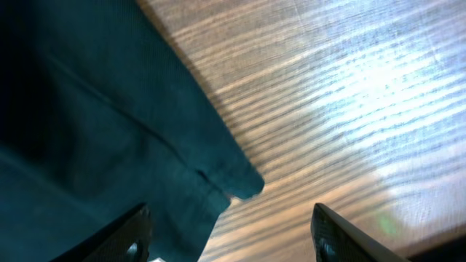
Shift needed to aim at the black cloth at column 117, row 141, excluding any forward motion, in m? 0.066 m left and 0.007 m up, roughly.
How far ahead, along the approach direction, is the black cloth from the gripper fingers, in m? Approx. 0.049 m.
